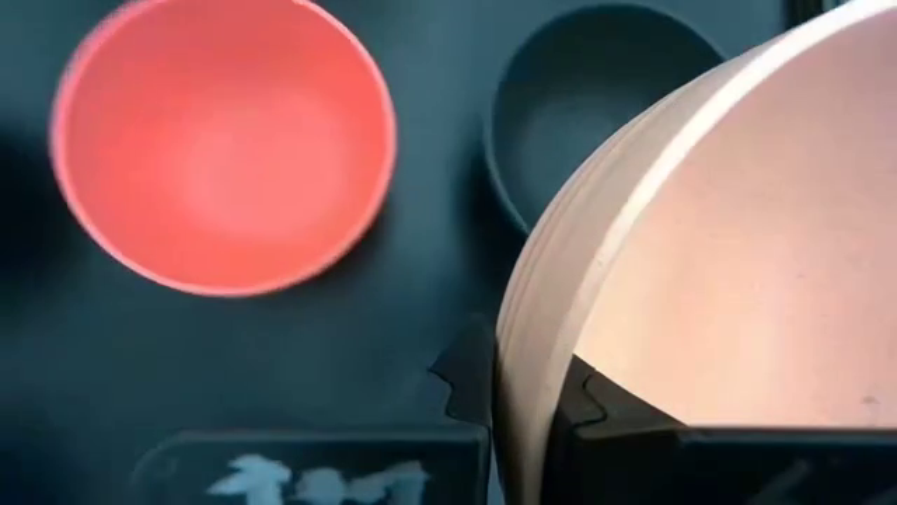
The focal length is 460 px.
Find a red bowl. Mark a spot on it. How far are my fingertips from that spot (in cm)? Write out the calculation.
Where the fingertips would meet: pixel (493, 333), depth: about 10.9 cm
Red bowl: pixel (222, 133), depth: about 25.8 cm
Forward = object depth - fingertip depth = 25.8 - 10.9 = 14.9 cm
Right of the fingertips: about -14.0 cm
Down from the fingertips: about -8.8 cm
Total distance = sqrt(forward^2 + right^2 + down^2) = sqrt(14.9^2 + (-14.0)^2 + (-8.8)^2) = 22.3 cm
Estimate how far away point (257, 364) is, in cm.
26.8
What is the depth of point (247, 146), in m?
0.263
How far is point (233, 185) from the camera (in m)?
0.258
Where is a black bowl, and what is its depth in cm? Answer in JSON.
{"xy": [611, 55], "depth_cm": 26.3}
